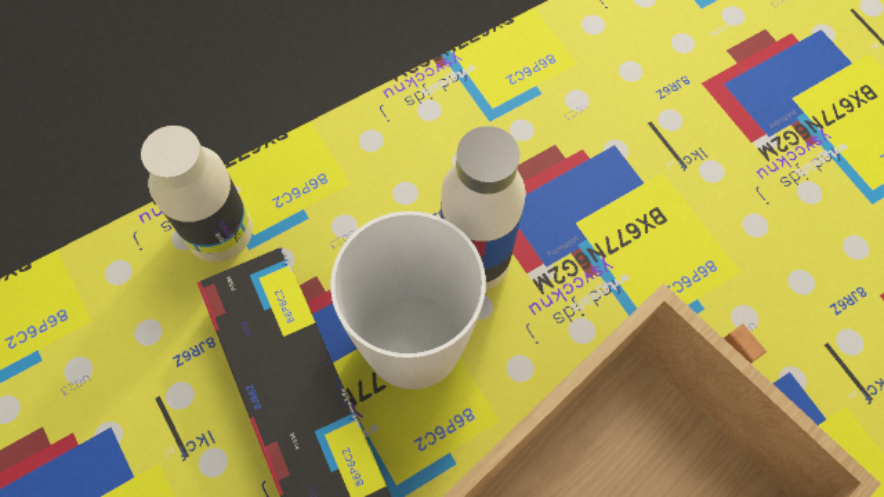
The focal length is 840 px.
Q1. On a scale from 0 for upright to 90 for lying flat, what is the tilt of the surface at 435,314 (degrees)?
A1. Roughly 89 degrees

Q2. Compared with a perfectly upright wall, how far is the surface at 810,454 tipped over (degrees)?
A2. Roughly 0 degrees

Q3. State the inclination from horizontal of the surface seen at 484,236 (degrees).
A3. Roughly 89 degrees

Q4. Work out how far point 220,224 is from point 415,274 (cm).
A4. Roughly 11.5 cm

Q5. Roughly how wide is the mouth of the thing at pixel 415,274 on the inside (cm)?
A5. Roughly 7.1 cm

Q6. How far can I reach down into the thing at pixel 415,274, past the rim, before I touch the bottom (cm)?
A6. Roughly 10.4 cm

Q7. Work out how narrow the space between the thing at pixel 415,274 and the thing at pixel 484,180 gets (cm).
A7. Roughly 0.7 cm

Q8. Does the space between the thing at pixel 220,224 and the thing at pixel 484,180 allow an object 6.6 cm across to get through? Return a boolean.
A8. True

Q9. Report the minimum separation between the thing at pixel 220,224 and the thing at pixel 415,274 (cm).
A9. Roughly 8.7 cm

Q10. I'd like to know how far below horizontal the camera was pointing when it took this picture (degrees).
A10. Roughly 68 degrees

